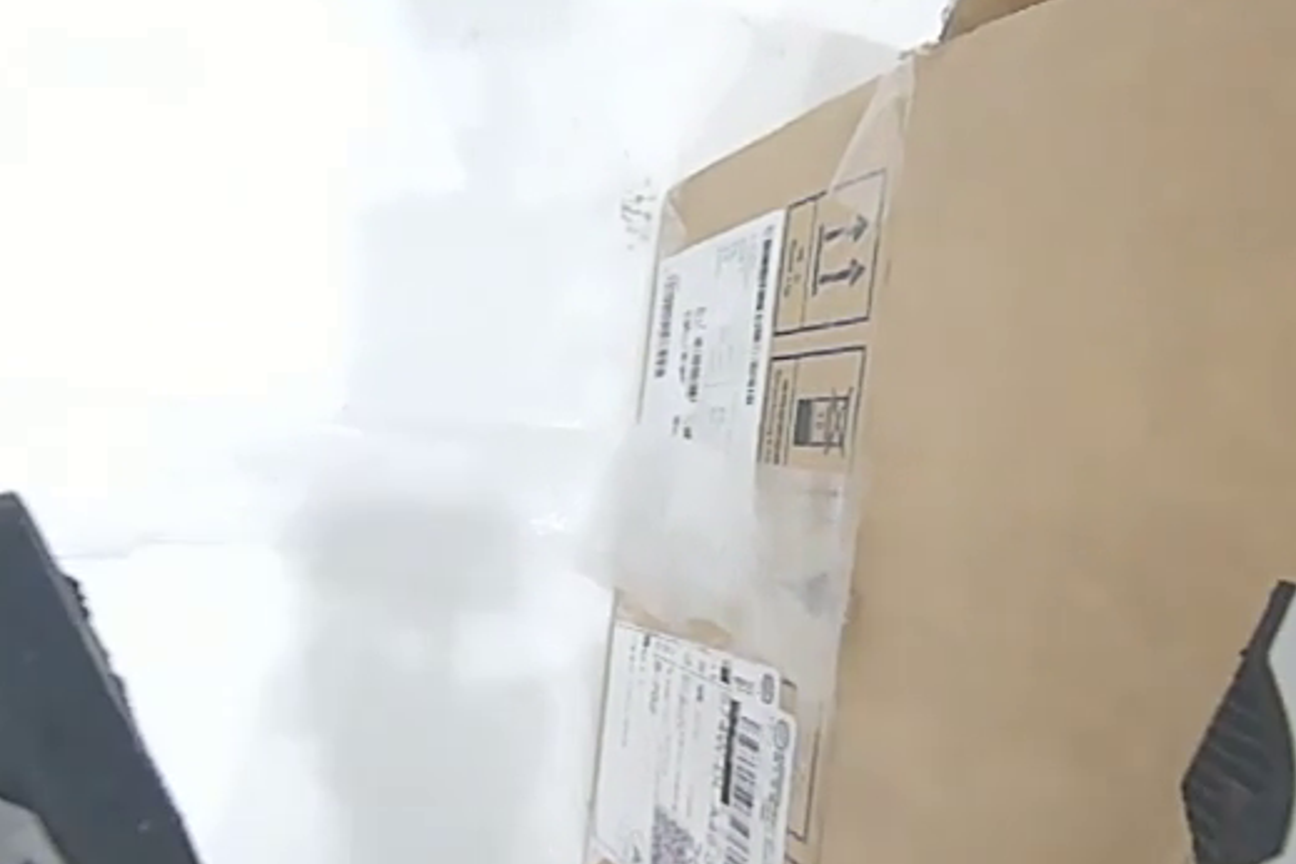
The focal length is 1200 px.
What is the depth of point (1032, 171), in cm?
21.4
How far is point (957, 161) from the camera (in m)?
0.237
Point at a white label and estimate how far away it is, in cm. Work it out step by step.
Pixel: (712, 310)
Edge pixels: (695, 444), (723, 233)
Span in the image = √((723 - 695)² + (444 - 233)²) = 213 px
Physical span ≈ 6.1 cm
Depth = focal length · physical span / span in the image = 1200 · 6.1 / 213 = 34.4 cm
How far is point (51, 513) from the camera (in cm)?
34.3
